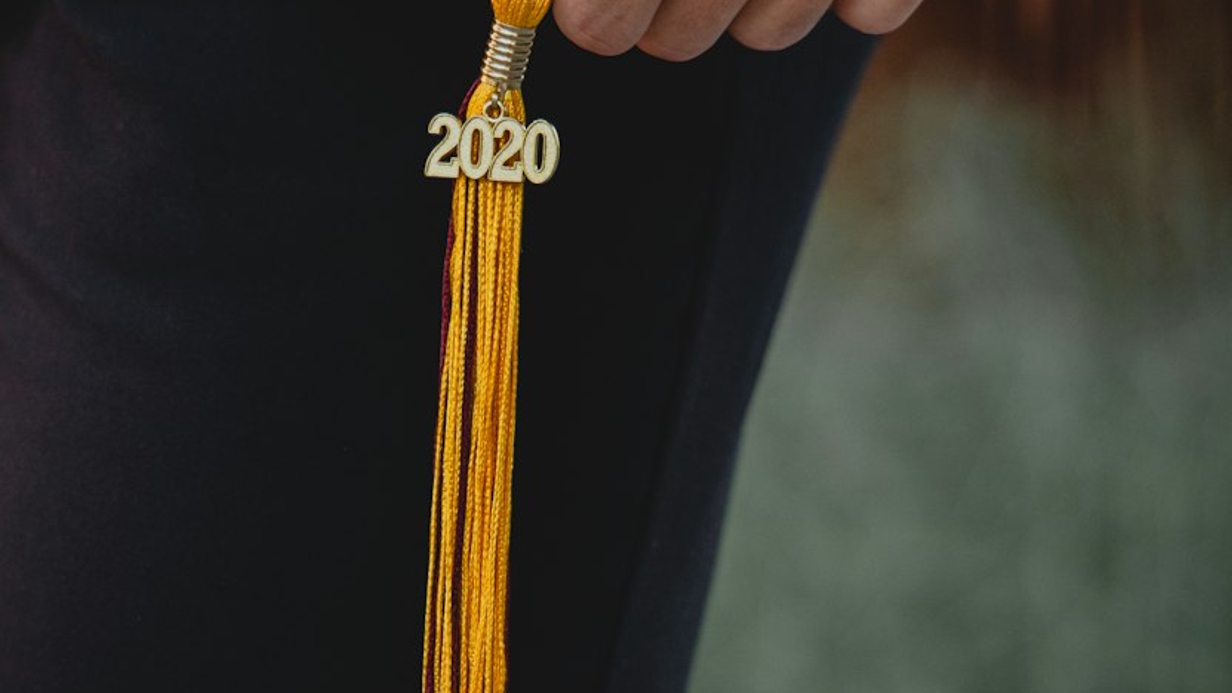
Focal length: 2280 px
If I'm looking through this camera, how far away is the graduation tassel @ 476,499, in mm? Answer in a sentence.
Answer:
The camera sees the graduation tassel @ 476,499 at a depth of 487 mm.
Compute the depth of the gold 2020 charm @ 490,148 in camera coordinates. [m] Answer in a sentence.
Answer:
Looking through the camera, the gold 2020 charm @ 490,148 is about 0.470 m away.
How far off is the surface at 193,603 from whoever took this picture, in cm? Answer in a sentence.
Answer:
The surface at 193,603 has a depth from the camera of 50.5 cm.
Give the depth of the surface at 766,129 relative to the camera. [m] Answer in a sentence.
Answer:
Measured from the camera, the surface at 766,129 is 0.531 m away.
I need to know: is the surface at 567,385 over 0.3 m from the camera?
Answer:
yes
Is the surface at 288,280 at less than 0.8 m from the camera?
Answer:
yes
